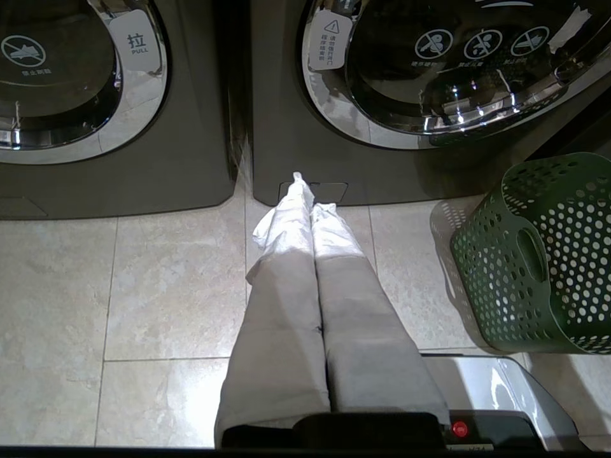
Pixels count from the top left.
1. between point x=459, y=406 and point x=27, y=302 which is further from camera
point x=27, y=302
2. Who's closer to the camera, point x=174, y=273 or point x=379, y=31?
point x=379, y=31
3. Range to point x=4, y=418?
about 87.7 centimetres
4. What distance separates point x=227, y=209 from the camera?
about 112.1 centimetres
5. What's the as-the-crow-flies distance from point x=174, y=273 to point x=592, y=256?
about 98.3 centimetres
